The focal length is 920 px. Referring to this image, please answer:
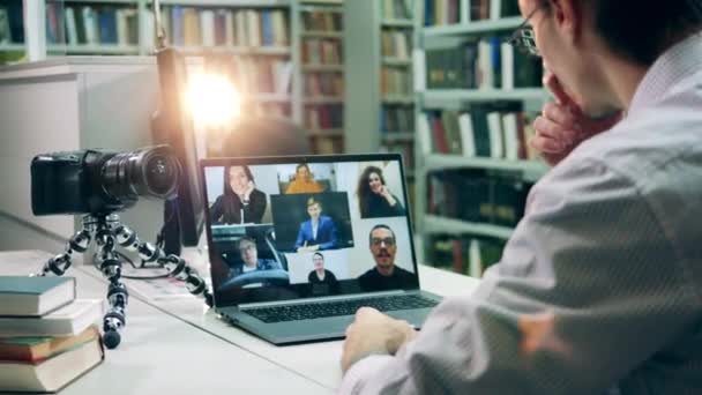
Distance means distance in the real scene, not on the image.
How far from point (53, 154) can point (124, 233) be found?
0.17 meters

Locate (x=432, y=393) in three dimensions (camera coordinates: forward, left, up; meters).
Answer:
(0.78, -0.07, -0.17)

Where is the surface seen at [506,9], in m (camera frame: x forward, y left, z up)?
(4.26, -0.72, 0.87)

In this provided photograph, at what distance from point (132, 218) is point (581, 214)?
141 centimetres

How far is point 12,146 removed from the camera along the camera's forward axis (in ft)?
7.61

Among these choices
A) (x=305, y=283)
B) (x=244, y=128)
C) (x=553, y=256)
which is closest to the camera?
(x=553, y=256)

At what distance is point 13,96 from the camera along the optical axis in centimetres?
234

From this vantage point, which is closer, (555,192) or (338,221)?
(555,192)

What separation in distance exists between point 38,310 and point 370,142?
16.7 ft

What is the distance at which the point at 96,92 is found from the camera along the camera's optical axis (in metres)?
1.94

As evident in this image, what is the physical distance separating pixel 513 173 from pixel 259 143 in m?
1.46

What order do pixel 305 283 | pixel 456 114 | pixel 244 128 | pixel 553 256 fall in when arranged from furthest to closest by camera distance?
pixel 456 114, pixel 244 128, pixel 305 283, pixel 553 256

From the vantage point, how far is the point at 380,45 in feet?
20.2

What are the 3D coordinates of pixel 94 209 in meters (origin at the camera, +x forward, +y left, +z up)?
(1.49, 0.42, -0.02)

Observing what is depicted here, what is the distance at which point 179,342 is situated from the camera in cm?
131

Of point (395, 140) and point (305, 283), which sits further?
point (395, 140)

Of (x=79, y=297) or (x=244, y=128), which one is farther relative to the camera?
(x=244, y=128)

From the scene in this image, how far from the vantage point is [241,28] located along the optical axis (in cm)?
586

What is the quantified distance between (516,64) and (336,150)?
8.28 feet

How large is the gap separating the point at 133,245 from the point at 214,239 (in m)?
0.17

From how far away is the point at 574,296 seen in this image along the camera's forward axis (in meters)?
0.73

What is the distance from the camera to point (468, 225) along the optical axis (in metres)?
4.53

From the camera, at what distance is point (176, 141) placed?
1617 mm
